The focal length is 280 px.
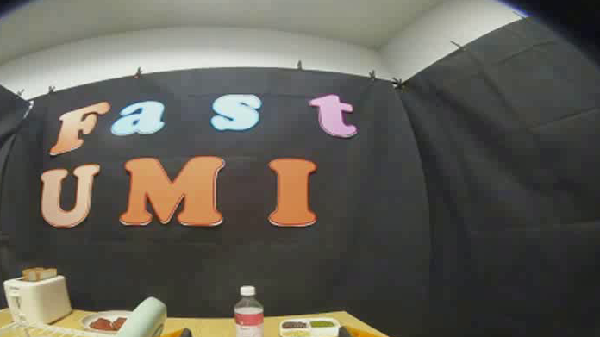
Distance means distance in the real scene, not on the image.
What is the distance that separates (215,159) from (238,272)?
42.4cm

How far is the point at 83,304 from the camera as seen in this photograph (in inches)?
24.53

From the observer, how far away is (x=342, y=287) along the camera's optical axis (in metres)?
0.85

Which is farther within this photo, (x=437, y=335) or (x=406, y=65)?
(x=406, y=65)

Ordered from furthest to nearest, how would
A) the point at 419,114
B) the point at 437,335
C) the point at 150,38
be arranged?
the point at 150,38
the point at 419,114
the point at 437,335

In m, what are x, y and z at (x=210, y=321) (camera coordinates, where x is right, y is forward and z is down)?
(-0.246, 0.652, 0.489)

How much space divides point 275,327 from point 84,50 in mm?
1922

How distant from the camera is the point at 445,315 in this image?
78.5 cm

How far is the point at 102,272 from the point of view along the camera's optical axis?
681mm

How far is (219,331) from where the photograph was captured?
57.8 centimetres

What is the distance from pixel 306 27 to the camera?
1628 mm

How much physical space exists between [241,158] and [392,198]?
0.54 meters

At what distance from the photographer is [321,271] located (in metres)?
0.85

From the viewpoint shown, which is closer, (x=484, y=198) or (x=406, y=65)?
(x=484, y=198)

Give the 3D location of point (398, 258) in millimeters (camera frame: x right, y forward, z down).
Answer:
(356, 901, 340)

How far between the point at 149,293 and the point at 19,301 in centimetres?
42.6

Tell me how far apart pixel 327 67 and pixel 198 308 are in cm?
146.9

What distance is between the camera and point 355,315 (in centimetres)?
82.5

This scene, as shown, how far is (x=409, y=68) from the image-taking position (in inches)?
58.20

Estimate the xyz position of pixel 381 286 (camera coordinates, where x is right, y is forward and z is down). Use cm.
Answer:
(29.6, 86.5, 44.4)

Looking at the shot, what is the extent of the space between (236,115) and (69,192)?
0.67 m

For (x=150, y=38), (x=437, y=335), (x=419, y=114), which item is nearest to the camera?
(x=437, y=335)

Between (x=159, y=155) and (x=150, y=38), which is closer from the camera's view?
(x=159, y=155)
